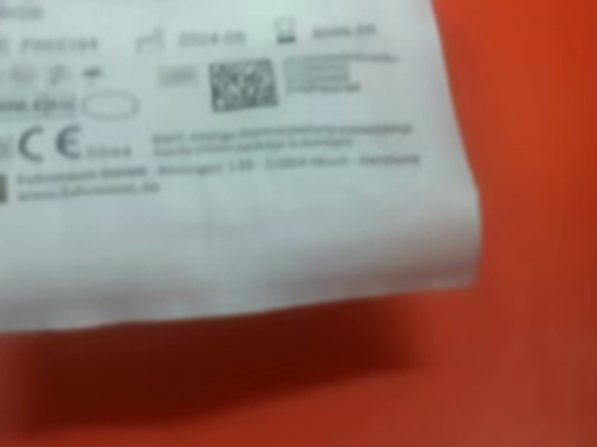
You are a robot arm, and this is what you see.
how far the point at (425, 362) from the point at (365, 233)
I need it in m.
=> 0.029 m
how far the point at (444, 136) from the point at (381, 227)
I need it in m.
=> 0.016 m
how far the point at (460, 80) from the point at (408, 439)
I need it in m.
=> 0.064 m
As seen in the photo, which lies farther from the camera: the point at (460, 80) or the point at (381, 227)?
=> the point at (460, 80)
